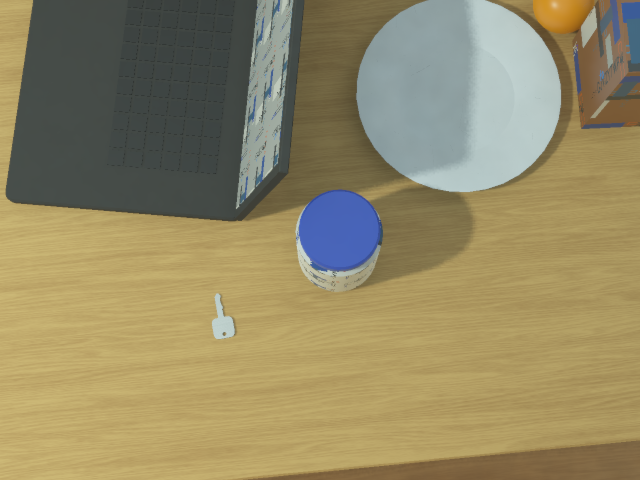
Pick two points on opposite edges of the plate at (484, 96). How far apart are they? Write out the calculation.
Physical span ≈ 20.8 cm
Edge pixels: (357, 96), (560, 96)
Span in the image = 560 − 357 = 203 px
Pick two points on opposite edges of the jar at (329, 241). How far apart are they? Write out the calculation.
Physical span ≈ 7.6 cm
Edge pixels: (296, 241), (381, 241)
Span in the image = 381 − 296 = 85 px
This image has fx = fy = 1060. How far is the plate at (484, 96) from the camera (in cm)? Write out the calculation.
Depth = focal length × physical span ÷ span in the image = 1060 × 20.8 ÷ 203 = 108.6 cm
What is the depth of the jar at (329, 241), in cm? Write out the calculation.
Depth = focal length × physical span ÷ span in the image = 1060 × 7.6 ÷ 85 = 94.8 cm
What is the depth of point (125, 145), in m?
1.085
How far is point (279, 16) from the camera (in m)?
0.957
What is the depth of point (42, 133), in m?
1.087
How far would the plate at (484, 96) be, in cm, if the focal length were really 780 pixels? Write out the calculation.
Depth = focal length × physical span ÷ span in the image = 780 × 20.8 ÷ 203 = 79.9 cm
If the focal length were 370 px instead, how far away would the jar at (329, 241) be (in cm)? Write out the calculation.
Depth = focal length × physical span ÷ span in the image = 370 × 7.6 ÷ 85 = 33.1 cm
